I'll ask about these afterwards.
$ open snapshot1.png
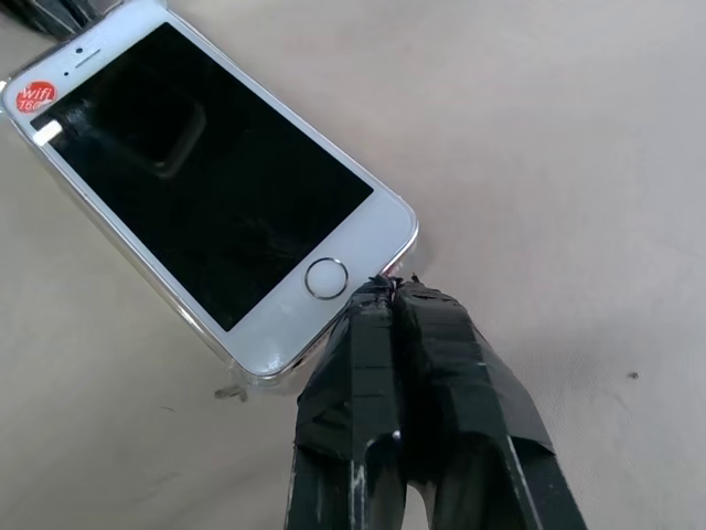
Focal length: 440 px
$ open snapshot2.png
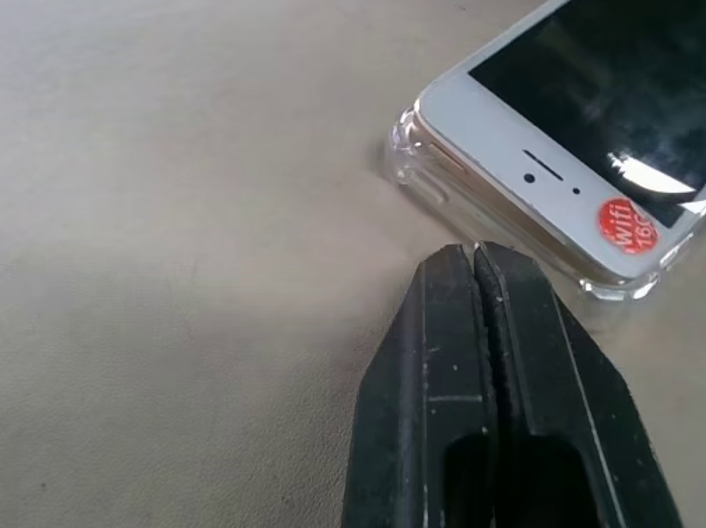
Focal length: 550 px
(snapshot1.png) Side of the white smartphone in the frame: left.
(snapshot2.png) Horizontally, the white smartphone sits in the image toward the right.
